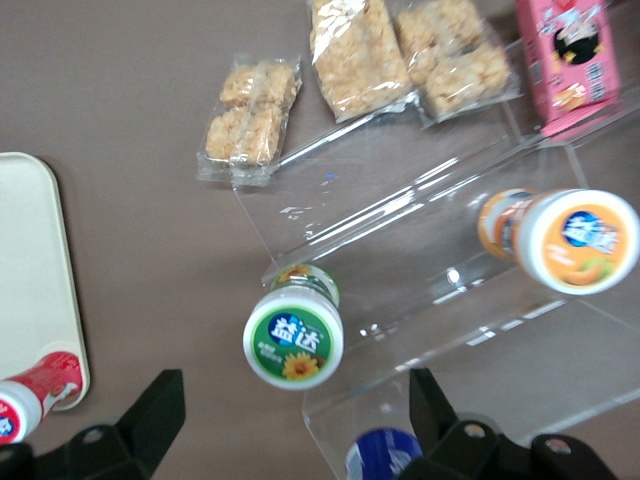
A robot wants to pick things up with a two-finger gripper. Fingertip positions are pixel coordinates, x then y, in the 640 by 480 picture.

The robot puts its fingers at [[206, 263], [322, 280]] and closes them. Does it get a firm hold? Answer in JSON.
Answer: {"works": false, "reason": "finger_hits_object"}

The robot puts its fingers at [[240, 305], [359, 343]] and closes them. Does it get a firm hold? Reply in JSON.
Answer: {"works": true}

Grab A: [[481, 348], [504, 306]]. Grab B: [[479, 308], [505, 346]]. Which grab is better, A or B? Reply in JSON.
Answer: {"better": "B", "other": "slips"}

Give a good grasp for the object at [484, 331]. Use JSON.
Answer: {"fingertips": [[479, 304], [487, 355]]}

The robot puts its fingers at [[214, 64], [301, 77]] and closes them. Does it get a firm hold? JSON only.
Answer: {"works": false, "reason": "off_balance"}

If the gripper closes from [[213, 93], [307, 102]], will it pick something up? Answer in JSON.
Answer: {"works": true}

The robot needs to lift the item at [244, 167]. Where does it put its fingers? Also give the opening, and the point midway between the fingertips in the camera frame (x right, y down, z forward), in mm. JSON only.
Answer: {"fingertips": [[206, 106], [300, 129]], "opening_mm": 87, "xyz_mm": [-64, -109, 343]}

